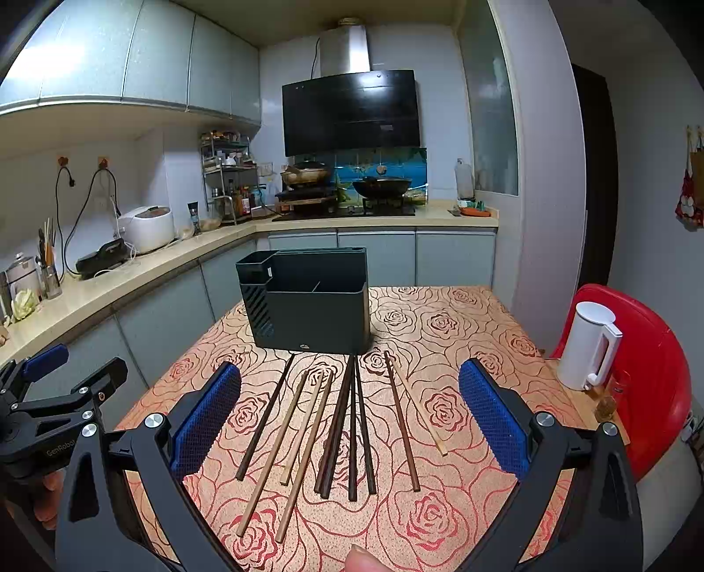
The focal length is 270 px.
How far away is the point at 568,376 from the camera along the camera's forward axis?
0.562m

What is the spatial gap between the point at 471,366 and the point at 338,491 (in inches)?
8.56

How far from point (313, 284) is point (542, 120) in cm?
98.6

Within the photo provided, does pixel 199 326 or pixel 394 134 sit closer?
pixel 199 326

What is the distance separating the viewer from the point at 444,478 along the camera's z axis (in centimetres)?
21.7

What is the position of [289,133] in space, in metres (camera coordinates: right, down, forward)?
(-0.389, -0.997, 1.510)

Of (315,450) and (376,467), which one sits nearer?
(376,467)

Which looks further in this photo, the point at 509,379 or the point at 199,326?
the point at 199,326

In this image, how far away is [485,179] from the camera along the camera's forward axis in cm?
126.9

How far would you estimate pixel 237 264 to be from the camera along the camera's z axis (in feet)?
1.380

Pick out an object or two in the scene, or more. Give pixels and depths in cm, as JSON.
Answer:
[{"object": "desk", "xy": [462, 325], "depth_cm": 49.8}, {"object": "holder", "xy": [307, 308], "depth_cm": 42.5}]

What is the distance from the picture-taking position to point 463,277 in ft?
4.006

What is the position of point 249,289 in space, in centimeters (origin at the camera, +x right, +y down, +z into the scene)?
(-16.8, 0.2, 43.4)

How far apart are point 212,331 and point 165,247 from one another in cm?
82.2

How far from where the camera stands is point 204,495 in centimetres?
19.7

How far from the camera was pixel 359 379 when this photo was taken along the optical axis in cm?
38.2

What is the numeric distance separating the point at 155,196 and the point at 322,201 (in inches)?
37.15

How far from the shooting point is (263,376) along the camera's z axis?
1.320 ft
